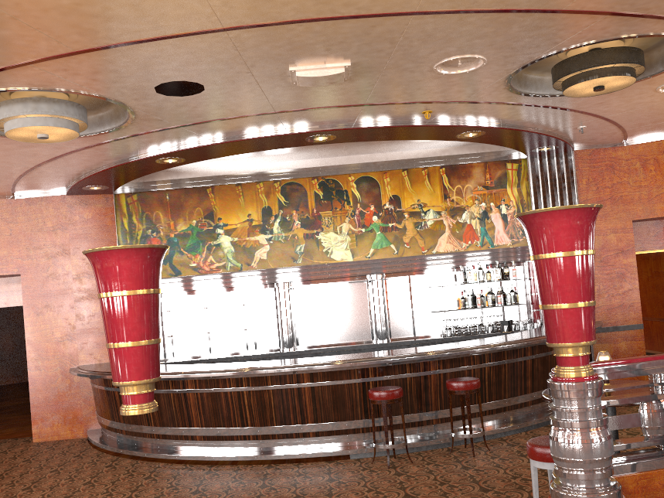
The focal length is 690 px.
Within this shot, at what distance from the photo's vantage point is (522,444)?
716cm

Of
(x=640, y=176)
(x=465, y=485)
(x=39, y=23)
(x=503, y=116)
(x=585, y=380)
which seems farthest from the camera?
(x=640, y=176)

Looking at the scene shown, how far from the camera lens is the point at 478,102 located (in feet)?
23.7

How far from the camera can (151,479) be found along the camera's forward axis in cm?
698

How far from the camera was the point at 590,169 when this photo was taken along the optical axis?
33.5 ft

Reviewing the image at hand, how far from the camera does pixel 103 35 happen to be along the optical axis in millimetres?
4650

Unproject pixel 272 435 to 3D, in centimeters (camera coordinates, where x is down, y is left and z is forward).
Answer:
(203, 65, 738)

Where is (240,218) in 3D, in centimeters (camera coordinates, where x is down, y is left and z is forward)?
(-46, 138, 1036)

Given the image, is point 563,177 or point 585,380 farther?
point 563,177

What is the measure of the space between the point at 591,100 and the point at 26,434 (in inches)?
376

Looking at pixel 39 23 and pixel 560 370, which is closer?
pixel 560 370

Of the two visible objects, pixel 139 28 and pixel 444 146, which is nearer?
pixel 139 28

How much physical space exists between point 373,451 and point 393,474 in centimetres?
77

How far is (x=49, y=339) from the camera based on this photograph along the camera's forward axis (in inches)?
390

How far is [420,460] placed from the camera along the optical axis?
6.84 metres

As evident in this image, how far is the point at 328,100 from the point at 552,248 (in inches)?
158

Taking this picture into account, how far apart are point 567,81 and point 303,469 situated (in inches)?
178

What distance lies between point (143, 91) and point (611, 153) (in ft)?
23.6

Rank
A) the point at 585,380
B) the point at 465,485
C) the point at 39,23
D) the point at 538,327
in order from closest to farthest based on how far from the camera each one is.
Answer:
the point at 585,380
the point at 39,23
the point at 465,485
the point at 538,327

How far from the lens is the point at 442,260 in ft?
33.9

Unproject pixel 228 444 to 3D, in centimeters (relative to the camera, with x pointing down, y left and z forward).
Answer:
(218, 116, 757)

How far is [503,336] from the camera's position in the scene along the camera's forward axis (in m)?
8.39

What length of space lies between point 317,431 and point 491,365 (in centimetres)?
210
